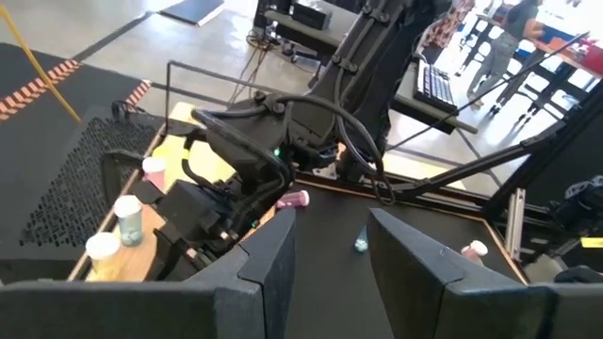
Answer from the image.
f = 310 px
Q1. Does the spot at (73, 54) lie farther from the camera than the spot at (147, 221)? Answer yes or no.
A1. Yes

Q2. How far back from the lens is the spot at (474, 237)? Tell me briefly.
A2. 65.1 cm or so.

Q3. the depth at the spot at (365, 319)? Tell me briefly.
A3. 42.8 cm from the camera.

Q4. Q: distance between the spot at (191, 26) and the spot at (73, 54)? Tell me briefly.
A4. About 142.6 cm.

Q5. What's the range from the camera to the spot at (91, 251)? Tell me briefly.
A5. The spot at (91, 251) sits about 27.8 cm away.

